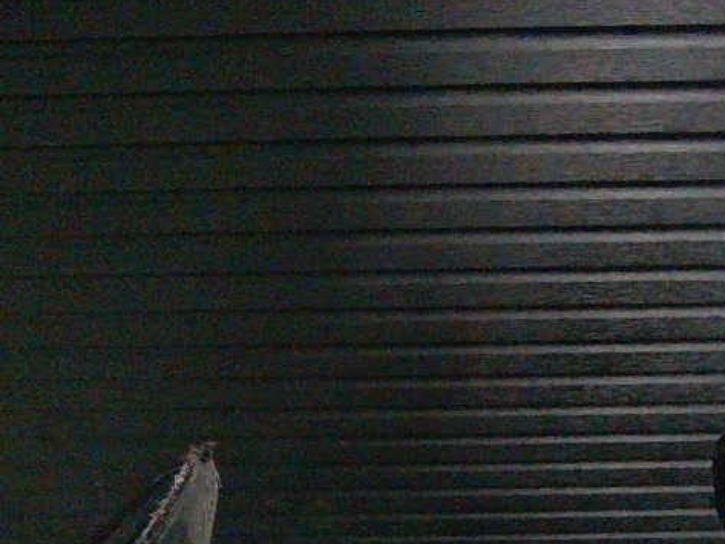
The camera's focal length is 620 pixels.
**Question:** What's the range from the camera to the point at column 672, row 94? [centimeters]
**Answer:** 27 centimetres

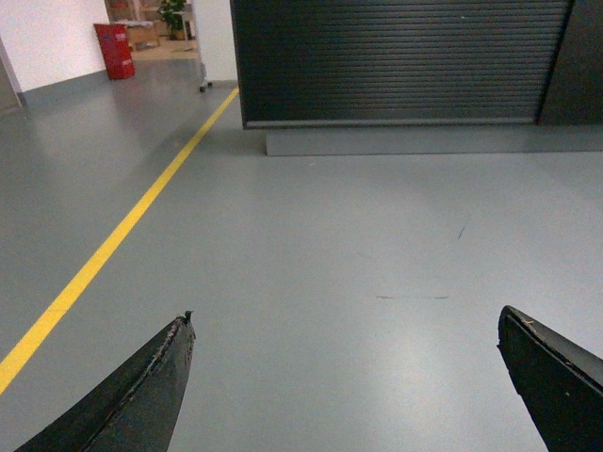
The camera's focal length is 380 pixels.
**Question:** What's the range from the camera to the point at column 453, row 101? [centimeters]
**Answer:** 162 centimetres

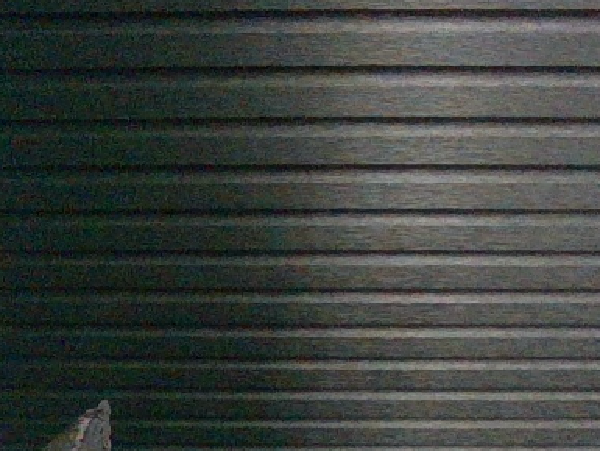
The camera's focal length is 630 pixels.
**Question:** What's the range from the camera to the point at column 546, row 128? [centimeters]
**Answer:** 30 centimetres

